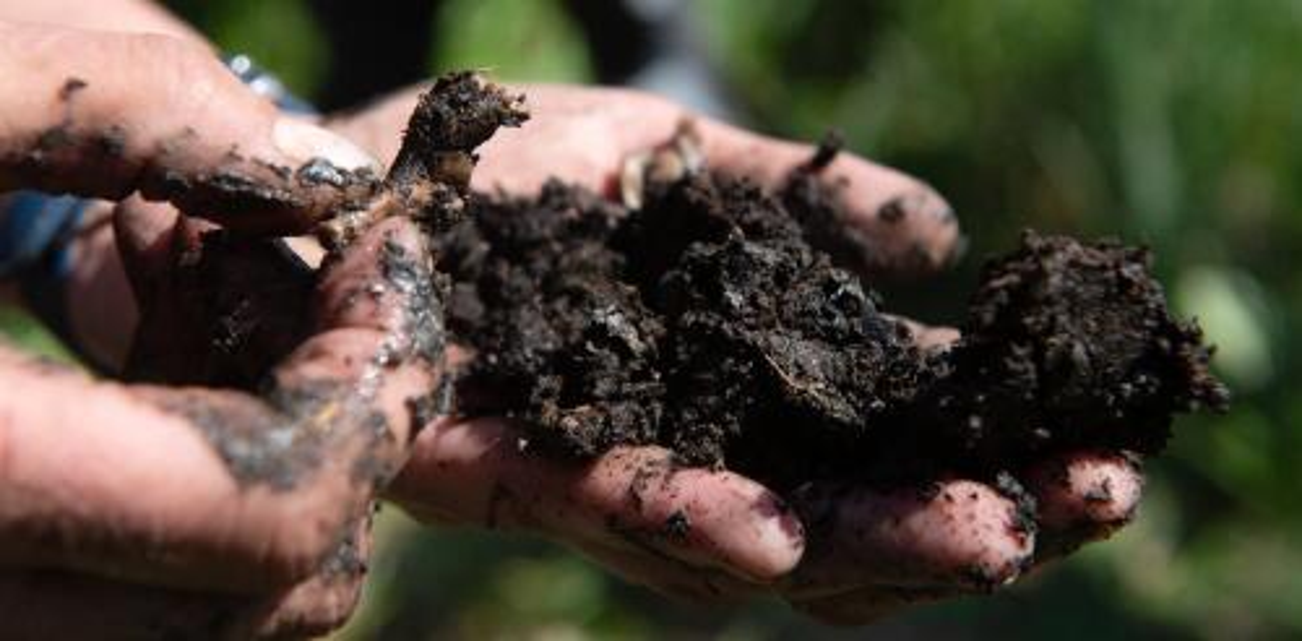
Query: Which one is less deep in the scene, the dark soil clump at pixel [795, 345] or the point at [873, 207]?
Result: The dark soil clump at pixel [795, 345] is closer.
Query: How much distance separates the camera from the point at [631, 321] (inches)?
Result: The point at [631, 321] sits about 16.0 inches away.
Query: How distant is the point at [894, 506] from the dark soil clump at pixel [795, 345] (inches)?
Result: About 1.6 inches, straight-line.
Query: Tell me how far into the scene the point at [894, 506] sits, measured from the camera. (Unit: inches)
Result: Depth: 14.5 inches.
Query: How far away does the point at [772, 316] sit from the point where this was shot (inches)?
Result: Roughly 15.6 inches from the viewpoint.
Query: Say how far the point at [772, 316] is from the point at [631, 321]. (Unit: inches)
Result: Roughly 1.1 inches.
